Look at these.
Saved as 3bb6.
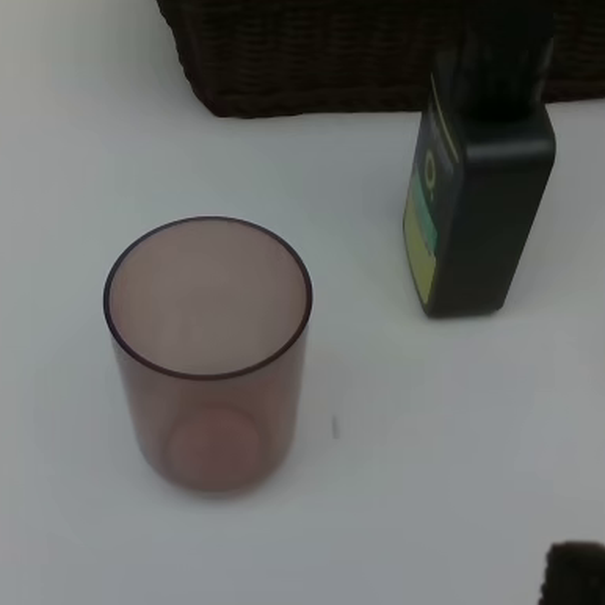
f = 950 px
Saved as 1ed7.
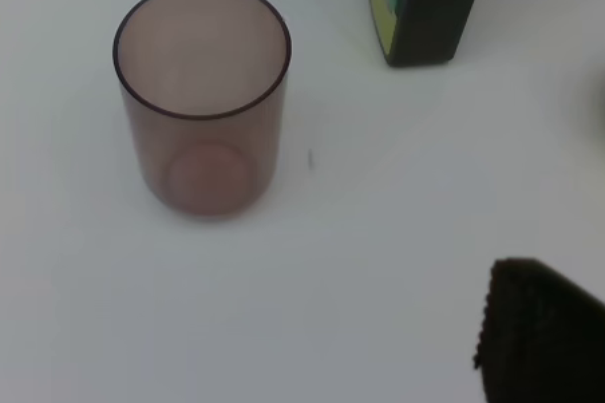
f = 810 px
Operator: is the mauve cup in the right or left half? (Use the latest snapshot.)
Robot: left
